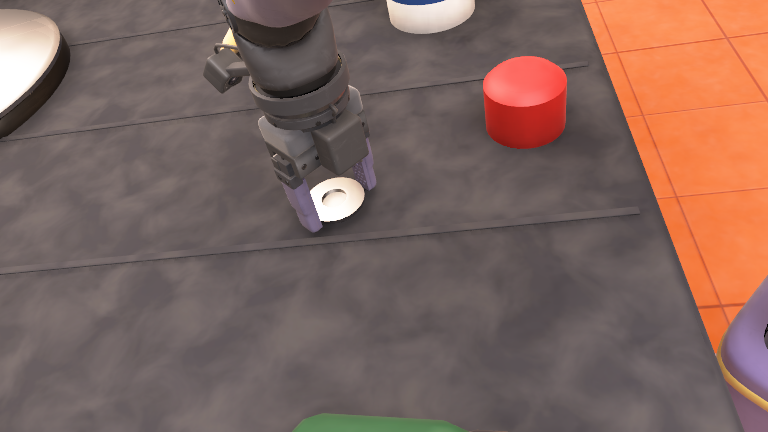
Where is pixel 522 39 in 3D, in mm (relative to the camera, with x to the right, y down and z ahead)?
(146, -186, 668)

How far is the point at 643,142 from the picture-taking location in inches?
61.52

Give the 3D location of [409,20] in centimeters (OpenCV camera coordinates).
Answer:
(2.8, -21.7, 70.5)

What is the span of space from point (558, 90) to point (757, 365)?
0.326 meters

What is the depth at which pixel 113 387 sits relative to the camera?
45.1 centimetres

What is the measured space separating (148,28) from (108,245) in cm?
40.4

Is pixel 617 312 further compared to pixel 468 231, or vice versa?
pixel 468 231

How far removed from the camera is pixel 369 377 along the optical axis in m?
0.420

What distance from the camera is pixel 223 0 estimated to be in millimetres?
381

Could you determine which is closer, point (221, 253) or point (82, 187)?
point (221, 253)

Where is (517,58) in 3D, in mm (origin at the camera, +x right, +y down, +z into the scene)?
(116, -137, 553)

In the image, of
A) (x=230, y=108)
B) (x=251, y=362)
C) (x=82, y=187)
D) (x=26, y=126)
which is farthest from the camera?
(x=26, y=126)

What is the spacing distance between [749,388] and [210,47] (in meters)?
0.693

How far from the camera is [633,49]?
183.6cm

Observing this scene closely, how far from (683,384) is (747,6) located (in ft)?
6.224

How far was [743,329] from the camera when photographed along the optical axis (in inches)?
24.40

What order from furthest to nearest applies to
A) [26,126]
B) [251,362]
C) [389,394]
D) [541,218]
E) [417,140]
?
[26,126], [417,140], [541,218], [251,362], [389,394]

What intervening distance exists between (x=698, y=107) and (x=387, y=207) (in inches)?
54.14

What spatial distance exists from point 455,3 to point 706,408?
1.590ft

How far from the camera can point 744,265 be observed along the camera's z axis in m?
1.269

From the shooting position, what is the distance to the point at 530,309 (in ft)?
1.427

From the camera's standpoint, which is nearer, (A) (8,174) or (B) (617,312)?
(B) (617,312)

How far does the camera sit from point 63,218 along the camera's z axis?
1.951 feet
